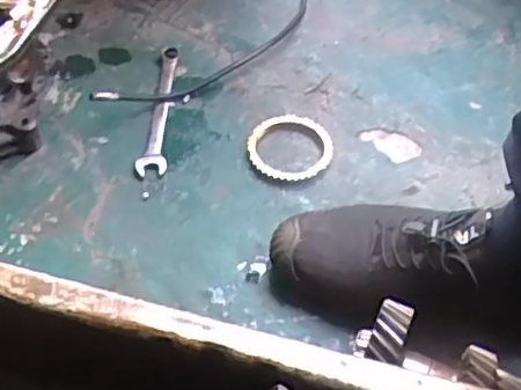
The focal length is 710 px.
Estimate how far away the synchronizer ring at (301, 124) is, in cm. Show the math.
Edge pixels: (245, 148), (334, 148)
True span ≈ 8.2 cm
Span in pixels = 334 - 245 = 89 px
Depth = focal length · true span / span in pixels = 710 · 8.2 / 89 = 65.4 cm
